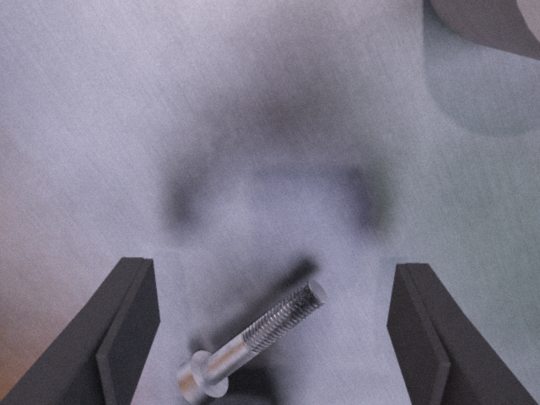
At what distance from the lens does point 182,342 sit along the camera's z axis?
0.17 m

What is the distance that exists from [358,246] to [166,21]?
0.09m

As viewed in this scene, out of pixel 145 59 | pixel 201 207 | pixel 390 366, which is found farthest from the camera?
pixel 390 366

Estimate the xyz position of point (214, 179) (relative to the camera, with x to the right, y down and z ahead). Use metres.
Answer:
(-0.018, -0.008, 0.144)

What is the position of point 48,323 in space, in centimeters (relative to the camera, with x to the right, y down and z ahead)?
(-8.7, 4.7, 17.2)

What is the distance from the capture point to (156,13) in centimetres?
12.3

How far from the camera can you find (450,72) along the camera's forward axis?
0.419ft

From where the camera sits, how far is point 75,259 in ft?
0.52

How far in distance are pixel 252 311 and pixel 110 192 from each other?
0.222ft

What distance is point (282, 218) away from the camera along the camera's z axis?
0.491 feet

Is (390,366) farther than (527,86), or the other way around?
(390,366)

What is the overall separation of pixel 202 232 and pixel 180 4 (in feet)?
0.24

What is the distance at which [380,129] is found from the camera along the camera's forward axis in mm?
135

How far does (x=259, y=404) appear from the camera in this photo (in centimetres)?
18.9

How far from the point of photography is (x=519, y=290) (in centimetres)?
16.0

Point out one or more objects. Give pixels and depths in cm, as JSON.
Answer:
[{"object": "bolt", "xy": [212, 370], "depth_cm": 16.2}]

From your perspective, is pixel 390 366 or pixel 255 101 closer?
pixel 255 101

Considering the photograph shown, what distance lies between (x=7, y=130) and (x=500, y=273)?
0.17 metres
